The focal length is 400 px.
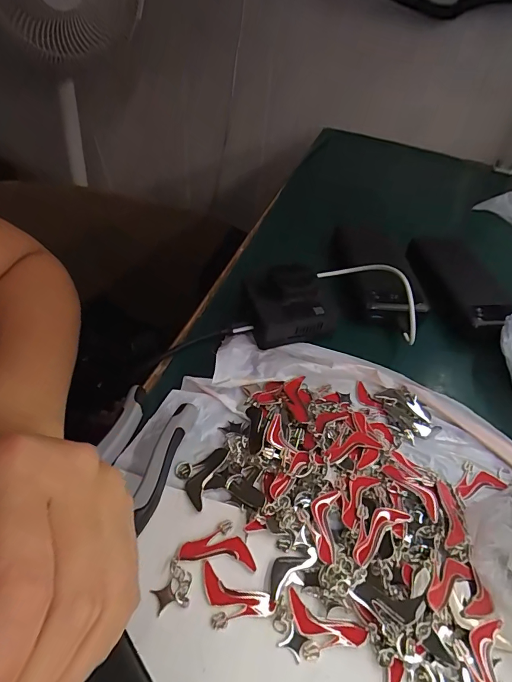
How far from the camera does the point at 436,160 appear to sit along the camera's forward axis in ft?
2.581

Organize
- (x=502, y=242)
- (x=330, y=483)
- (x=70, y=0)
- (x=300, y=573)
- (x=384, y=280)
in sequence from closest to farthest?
(x=300, y=573) → (x=330, y=483) → (x=384, y=280) → (x=502, y=242) → (x=70, y=0)

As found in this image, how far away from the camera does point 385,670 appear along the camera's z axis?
0.213 m

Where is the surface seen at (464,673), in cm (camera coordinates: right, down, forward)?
(11.1, 17.6, 21.3)

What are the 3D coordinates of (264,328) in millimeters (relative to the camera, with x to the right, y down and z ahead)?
(8, -11, 358)

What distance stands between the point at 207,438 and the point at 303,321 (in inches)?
5.30

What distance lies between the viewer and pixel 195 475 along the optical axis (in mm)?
278

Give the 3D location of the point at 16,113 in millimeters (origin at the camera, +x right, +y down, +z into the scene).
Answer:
(-683, -649, 1143)

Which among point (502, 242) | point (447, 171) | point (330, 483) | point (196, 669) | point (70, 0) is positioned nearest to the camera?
point (196, 669)

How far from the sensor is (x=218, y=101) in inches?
40.41

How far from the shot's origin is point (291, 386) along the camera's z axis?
33.6cm

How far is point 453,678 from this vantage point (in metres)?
0.212

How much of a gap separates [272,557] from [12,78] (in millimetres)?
1367

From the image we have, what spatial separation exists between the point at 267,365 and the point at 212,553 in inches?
5.88

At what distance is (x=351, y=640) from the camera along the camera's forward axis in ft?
0.718

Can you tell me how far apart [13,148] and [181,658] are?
4.686ft

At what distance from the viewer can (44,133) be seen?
1.146m

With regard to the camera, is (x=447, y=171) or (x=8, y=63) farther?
(x=8, y=63)

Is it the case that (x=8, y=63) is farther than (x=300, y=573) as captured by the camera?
Yes

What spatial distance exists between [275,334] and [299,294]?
4.6cm

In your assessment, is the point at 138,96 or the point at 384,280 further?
the point at 138,96

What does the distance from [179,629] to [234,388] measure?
0.165 m

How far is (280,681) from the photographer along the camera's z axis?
0.684 feet
